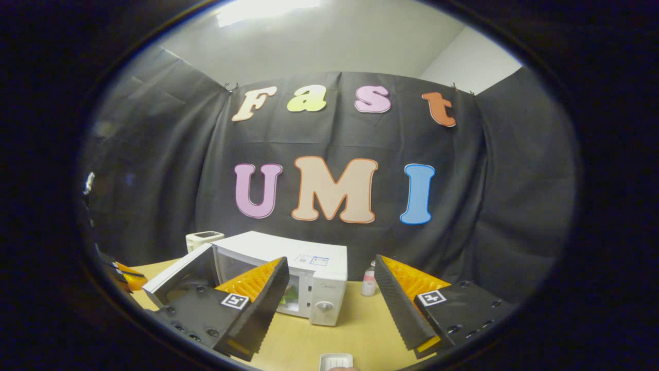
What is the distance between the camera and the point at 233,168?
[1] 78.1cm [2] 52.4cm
[1]
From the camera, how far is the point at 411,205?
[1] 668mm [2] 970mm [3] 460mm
[1]
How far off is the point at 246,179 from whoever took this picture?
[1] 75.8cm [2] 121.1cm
[1]
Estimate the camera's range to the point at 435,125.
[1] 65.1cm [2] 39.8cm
[1]
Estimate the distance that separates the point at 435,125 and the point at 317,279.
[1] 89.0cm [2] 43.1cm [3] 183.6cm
[1]
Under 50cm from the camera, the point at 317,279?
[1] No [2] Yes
[2]
